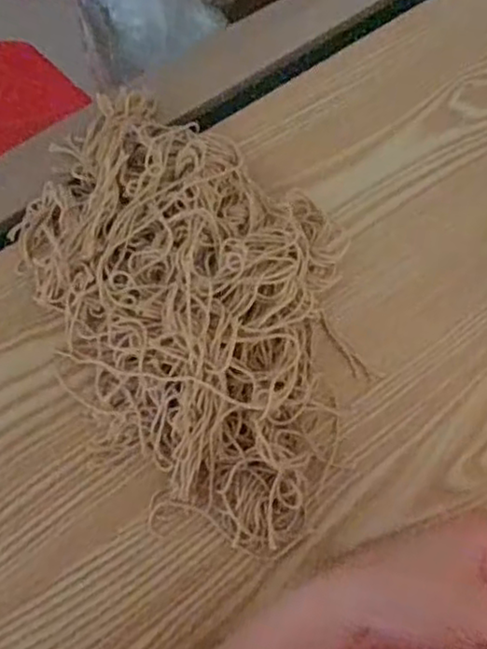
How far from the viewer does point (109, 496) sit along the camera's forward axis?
0.38 metres

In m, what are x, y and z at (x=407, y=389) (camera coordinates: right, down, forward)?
(0.100, 0.040, 0.411)

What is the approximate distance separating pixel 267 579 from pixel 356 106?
0.33 m

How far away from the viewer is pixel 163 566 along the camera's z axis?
369mm

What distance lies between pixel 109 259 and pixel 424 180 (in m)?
0.23

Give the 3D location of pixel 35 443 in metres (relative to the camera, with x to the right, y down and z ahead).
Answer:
(-0.123, 0.071, 0.391)

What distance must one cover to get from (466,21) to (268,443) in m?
0.37

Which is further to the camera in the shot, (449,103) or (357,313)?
(449,103)

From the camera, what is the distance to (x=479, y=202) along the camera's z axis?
46.8cm

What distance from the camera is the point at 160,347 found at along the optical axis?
1.206 ft

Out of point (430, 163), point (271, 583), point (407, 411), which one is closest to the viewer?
point (271, 583)

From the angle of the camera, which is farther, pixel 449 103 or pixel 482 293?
pixel 449 103

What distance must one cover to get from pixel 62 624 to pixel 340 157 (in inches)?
13.50

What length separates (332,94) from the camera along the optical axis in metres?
0.48

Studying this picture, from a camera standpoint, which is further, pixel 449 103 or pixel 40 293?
pixel 449 103

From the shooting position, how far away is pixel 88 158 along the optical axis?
44.1cm

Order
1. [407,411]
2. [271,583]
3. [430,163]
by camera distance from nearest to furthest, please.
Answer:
[271,583]
[407,411]
[430,163]

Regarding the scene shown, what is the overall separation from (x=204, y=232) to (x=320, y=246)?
0.247 feet

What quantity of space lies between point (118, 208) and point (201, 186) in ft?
0.17

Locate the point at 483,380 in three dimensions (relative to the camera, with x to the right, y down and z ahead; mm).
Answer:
(148, 35, 417)

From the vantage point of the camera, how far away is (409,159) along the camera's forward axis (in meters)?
0.47

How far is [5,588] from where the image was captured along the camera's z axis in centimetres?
36.6

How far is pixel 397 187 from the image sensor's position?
0.46 metres
